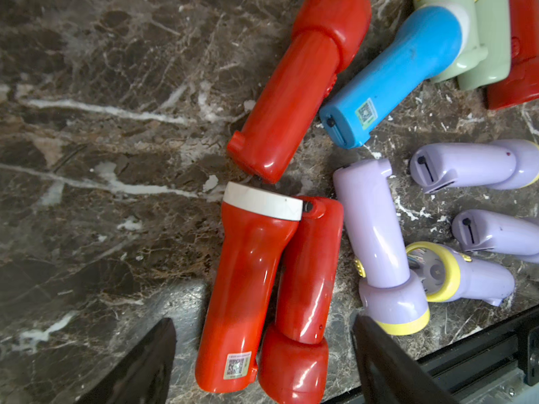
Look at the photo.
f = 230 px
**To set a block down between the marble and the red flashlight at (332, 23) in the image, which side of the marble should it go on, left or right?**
Right.

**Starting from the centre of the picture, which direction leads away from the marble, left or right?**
Right.

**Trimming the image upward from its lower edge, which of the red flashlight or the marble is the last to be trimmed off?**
The red flashlight.

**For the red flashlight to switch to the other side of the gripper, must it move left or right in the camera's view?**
Left.

